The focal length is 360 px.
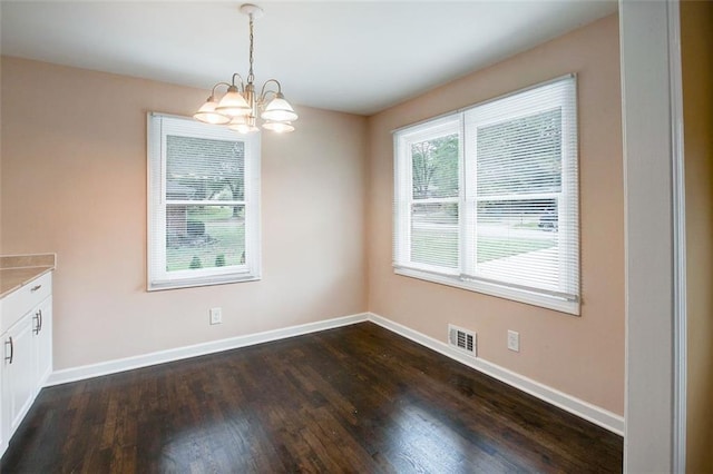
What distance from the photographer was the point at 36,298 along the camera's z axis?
2436mm

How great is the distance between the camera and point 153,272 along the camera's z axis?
10.6ft

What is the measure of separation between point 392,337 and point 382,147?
7.15 feet

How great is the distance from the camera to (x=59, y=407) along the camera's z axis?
2.52 m

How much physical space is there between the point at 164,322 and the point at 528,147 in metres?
3.42

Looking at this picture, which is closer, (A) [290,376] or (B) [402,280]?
(A) [290,376]

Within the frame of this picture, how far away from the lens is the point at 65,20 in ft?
7.32

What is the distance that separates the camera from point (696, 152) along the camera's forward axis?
1.24 metres

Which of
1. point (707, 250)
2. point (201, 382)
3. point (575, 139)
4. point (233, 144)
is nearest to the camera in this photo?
point (707, 250)

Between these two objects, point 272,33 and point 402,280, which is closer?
point 272,33

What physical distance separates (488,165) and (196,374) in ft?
9.85

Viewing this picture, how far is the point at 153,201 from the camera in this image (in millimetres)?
3205

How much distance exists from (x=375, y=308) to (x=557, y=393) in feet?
7.37

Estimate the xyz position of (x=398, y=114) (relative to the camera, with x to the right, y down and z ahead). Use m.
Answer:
(0.46, -1.36, 3.97)

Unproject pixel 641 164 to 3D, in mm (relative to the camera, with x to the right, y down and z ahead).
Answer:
(972, -249, 1230)

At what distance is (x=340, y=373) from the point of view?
3.05 m

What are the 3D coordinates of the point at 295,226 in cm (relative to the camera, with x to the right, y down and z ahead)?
(-67, -12, 400)

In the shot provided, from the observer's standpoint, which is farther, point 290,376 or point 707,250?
point 290,376

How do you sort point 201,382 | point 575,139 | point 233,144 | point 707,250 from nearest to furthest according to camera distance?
point 707,250 < point 575,139 < point 201,382 < point 233,144

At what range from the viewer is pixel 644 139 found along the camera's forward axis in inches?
48.0

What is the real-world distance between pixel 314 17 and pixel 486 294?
241cm

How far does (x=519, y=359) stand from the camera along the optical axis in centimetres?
278

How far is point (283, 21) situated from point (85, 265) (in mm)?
2485
